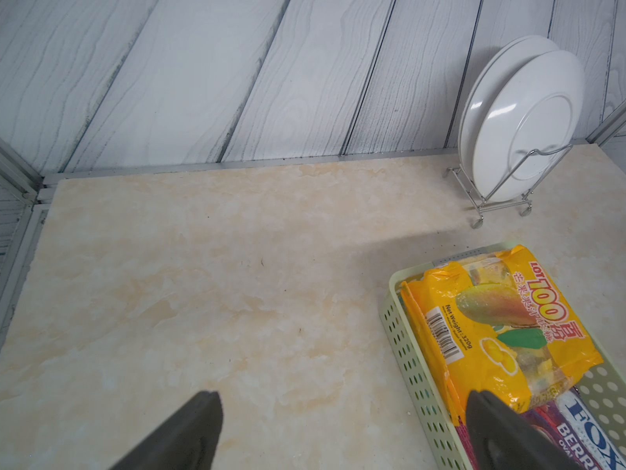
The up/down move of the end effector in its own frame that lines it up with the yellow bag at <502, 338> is 0.093m down.
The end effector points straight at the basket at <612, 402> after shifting 0.293m right and 0.171m down.
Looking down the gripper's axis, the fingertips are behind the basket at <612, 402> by 0.115m.
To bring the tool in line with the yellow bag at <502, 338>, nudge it right.
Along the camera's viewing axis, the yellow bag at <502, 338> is 0.246m out.
